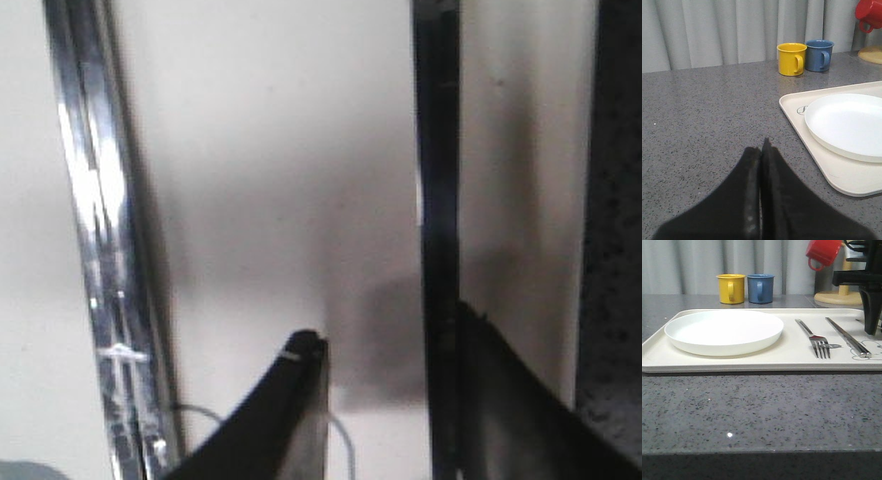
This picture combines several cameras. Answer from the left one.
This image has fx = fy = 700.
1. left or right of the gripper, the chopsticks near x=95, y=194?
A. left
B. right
A
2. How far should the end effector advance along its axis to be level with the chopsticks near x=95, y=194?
0.6 inches
